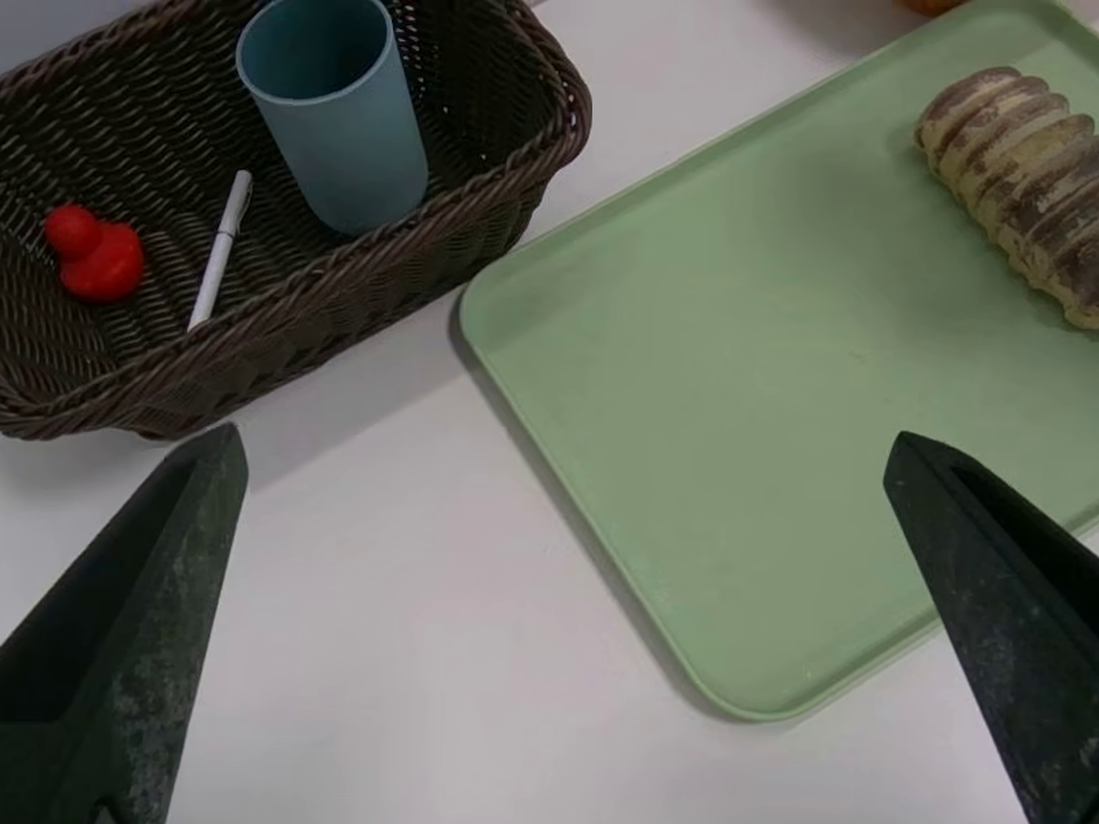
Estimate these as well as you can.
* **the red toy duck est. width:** 4.0 cm
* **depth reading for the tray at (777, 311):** 43.5 cm
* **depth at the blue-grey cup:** 41.8 cm
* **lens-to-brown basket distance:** 45.0 cm
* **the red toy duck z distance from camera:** 45.6 cm
